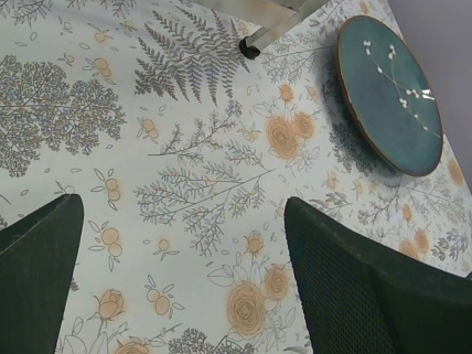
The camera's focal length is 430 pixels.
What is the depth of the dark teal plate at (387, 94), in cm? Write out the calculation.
Actual size ≈ 21.3 cm
Edges: (350, 19), (428, 173)
Apparent size = √((428 - 350)² + (173 - 19)²) = 173 px
Depth = focal length · actual size / apparent size = 430 · 21.3 / 173 = 52.9 cm
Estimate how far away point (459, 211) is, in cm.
60.2
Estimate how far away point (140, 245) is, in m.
0.306
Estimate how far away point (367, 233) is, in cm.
46.4
